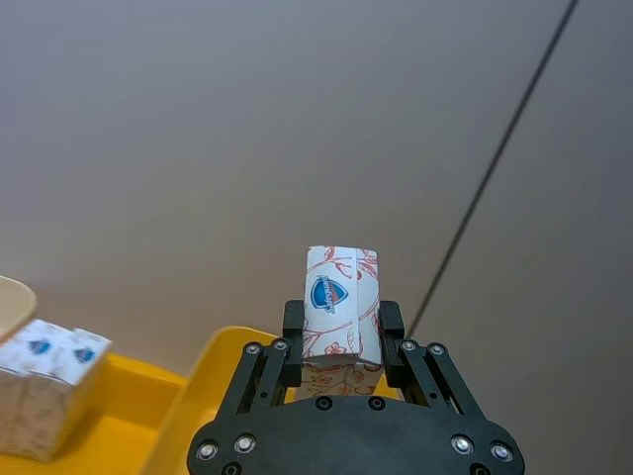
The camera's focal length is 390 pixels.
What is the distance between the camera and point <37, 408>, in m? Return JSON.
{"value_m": 0.315}
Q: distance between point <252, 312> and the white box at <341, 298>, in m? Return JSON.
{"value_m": 0.271}
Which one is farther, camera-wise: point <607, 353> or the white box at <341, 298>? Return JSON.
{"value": "point <607, 353>"}
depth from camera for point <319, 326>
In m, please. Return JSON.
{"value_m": 0.160}
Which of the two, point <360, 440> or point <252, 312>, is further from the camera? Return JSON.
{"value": "point <252, 312>"}
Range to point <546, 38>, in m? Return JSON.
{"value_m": 0.301}
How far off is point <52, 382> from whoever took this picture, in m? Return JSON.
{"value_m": 0.306}
